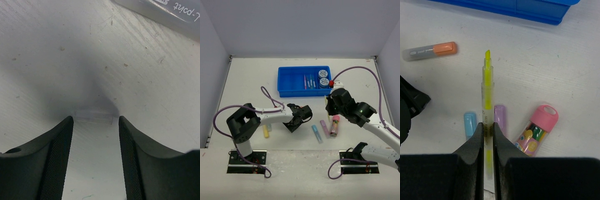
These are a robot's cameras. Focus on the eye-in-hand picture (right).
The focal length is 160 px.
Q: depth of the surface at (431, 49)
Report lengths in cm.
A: Around 32.2 cm.
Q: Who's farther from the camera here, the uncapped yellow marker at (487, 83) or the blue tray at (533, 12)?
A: The blue tray.
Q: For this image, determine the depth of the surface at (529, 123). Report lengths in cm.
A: Around 29.8 cm.
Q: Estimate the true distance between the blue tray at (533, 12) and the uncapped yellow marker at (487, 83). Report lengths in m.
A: Around 0.239 m.
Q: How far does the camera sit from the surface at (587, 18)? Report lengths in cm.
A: Around 31.0 cm.
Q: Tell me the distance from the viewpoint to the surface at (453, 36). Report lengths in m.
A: Around 0.332 m.
